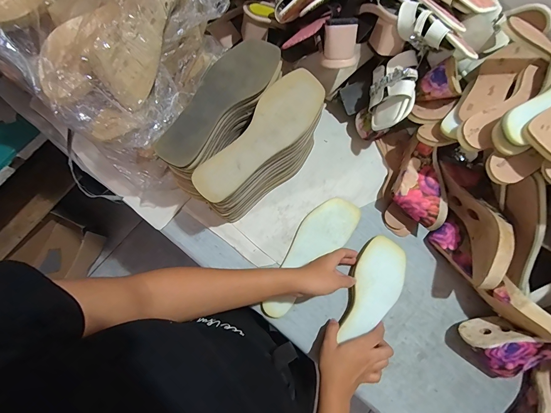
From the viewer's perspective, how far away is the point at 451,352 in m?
0.514

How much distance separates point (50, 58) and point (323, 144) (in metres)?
0.461

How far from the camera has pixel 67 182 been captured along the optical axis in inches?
50.24

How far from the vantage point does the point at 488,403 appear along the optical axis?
0.496 metres

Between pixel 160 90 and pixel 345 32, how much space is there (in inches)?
11.36

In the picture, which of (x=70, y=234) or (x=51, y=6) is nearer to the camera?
(x=51, y=6)

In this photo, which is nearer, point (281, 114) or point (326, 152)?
point (281, 114)

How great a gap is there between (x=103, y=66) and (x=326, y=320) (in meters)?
0.506

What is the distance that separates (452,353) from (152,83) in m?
0.648

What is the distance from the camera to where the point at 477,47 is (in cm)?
47.7

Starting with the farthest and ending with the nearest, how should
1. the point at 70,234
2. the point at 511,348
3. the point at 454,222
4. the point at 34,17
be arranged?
the point at 70,234, the point at 454,222, the point at 511,348, the point at 34,17

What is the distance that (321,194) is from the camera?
1.915 feet

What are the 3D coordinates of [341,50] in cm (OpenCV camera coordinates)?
(10.3, -24.1, 46.5)

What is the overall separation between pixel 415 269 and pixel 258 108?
0.396 meters

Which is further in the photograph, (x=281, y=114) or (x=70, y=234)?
(x=70, y=234)

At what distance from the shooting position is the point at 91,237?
4.110 feet

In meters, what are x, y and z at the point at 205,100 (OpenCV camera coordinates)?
(-0.102, -0.155, 0.439)

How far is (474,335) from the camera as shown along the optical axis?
0.474 m

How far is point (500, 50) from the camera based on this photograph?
0.554 m

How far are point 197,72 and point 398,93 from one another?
0.331m

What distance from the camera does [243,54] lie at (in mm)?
466

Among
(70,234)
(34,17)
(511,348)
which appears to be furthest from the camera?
(70,234)

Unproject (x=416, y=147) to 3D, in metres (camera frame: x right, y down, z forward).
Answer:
(0.254, -0.107, 0.541)
